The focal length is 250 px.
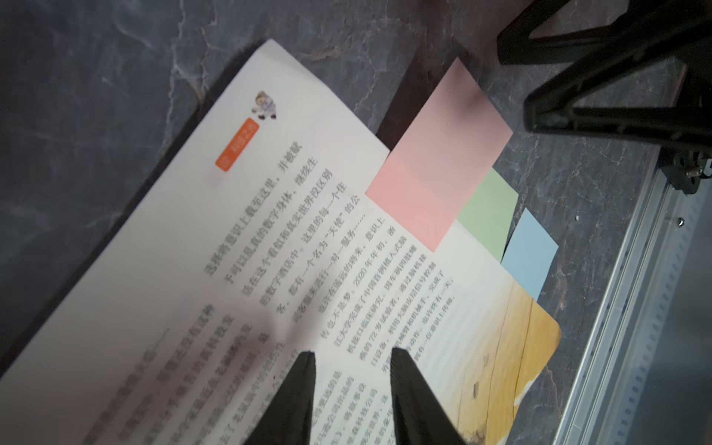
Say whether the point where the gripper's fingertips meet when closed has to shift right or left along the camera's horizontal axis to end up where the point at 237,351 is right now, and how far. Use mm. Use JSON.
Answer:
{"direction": "left", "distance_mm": 50}

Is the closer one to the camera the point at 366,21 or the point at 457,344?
the point at 366,21

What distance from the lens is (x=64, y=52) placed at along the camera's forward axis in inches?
3.25

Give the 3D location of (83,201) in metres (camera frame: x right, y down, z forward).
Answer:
(-0.095, -0.006, 0.087)

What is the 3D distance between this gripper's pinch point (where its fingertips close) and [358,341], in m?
0.035

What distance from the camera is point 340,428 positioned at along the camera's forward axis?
12.9 centimetres

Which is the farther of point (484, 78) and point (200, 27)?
point (484, 78)

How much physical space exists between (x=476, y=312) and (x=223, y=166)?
0.162 m

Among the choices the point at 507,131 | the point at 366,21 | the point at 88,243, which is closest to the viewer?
the point at 88,243

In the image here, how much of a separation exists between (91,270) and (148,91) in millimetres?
64

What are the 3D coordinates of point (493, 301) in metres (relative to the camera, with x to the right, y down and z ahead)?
(0.091, 0.050, 0.163)

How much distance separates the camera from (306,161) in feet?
0.365

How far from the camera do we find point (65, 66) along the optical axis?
8.3 cm

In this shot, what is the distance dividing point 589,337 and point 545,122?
218 mm

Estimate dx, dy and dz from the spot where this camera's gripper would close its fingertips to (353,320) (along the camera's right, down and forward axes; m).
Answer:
(0.000, -0.003, 0.032)

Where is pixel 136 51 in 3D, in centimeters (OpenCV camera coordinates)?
(-7.8, -5.7, 8.9)

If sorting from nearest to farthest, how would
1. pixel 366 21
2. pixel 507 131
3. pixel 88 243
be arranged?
1. pixel 88 243
2. pixel 366 21
3. pixel 507 131

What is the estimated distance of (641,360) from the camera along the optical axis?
26.0cm

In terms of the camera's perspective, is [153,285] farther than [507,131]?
No

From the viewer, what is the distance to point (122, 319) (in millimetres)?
93

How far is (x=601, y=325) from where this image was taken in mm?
231

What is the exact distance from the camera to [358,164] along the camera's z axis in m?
0.120

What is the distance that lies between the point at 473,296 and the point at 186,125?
17.2 centimetres

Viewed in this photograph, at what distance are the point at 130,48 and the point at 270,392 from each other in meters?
0.140

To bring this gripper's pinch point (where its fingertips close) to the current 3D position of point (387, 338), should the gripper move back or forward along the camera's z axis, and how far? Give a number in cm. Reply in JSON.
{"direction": "forward", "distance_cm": 4.1}

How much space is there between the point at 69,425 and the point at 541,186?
27.3 cm

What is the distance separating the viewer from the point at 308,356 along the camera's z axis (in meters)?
0.088
